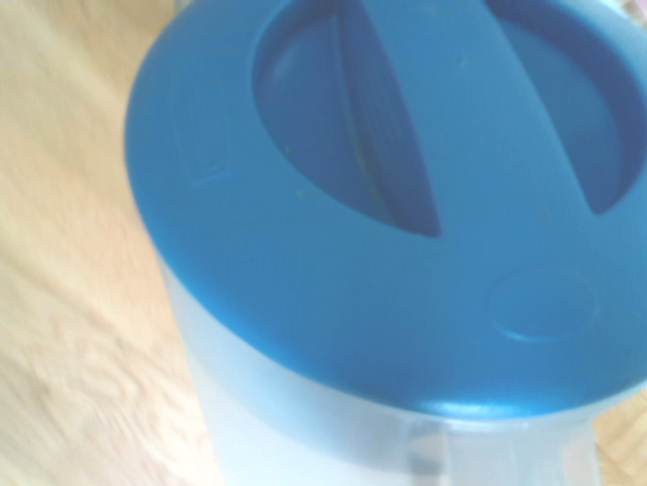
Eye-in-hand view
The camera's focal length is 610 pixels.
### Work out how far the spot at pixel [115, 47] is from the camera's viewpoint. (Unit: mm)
about 352 mm

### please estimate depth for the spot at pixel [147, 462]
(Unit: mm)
about 414 mm

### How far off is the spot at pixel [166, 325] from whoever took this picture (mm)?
about 398 mm

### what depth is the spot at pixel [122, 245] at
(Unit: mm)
about 380 mm

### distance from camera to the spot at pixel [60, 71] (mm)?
about 347 mm

